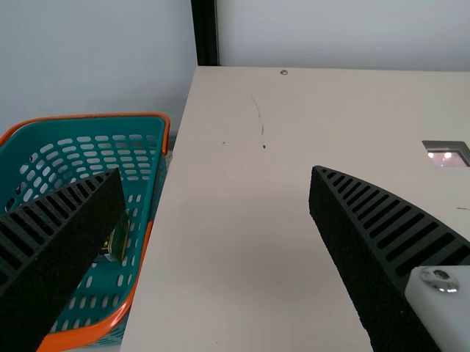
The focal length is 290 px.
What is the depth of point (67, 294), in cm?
9.0
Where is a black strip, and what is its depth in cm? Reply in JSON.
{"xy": [204, 11], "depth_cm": 48.9}
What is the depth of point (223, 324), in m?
0.259
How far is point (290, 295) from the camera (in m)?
0.275
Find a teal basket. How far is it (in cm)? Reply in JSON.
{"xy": [48, 154], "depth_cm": 54.4}
